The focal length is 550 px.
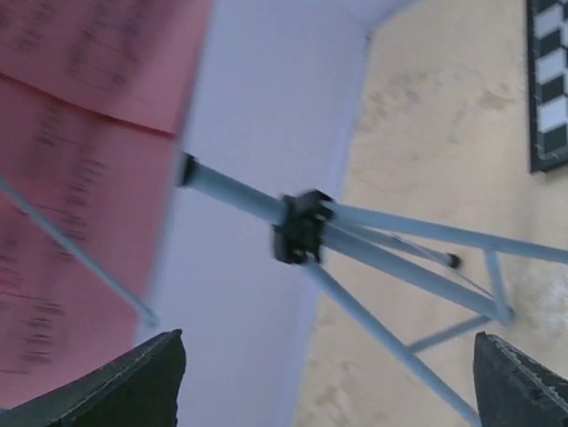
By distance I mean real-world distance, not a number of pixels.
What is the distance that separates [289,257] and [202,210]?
1.570 ft

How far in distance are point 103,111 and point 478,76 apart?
1.928ft

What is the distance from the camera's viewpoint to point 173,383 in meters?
0.141

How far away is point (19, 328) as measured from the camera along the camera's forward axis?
251 mm

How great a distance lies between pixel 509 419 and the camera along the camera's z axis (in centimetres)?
10.9

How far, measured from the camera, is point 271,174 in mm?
960

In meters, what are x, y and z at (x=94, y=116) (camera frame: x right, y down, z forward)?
(-0.098, -0.050, 0.311)

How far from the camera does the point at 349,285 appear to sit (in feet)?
2.692

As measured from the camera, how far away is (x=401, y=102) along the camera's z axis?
34.79 inches

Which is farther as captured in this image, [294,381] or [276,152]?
[276,152]

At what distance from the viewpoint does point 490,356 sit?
124mm

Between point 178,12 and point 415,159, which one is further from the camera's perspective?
point 415,159

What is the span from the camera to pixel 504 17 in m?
0.754

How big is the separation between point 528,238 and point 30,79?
0.496 meters

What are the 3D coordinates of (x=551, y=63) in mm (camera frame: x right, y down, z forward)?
(313, -176, 625)

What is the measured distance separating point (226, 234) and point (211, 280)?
0.078 metres

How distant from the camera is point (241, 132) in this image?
3.103 feet

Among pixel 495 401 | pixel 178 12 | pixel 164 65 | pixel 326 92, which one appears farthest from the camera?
pixel 326 92

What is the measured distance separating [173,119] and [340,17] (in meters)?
0.878

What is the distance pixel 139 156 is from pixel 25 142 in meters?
0.053

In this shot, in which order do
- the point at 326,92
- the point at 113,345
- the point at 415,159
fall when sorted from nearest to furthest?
the point at 113,345
the point at 415,159
the point at 326,92

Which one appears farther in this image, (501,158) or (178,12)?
(501,158)

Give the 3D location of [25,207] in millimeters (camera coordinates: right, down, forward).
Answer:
(-117, -2, 270)
